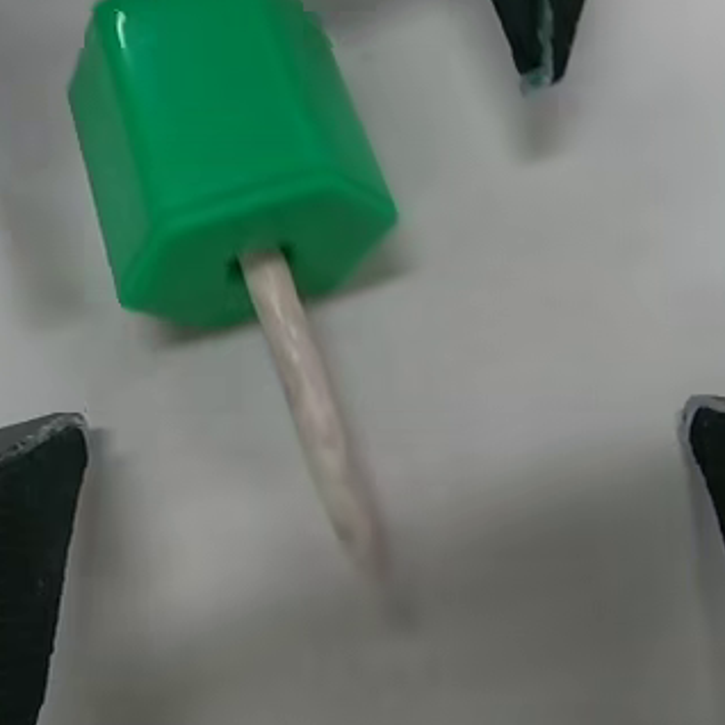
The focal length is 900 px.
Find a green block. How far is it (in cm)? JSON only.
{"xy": [224, 147], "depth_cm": 9.2}
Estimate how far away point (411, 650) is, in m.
0.099
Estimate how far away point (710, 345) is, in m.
0.107
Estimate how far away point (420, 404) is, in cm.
10.6
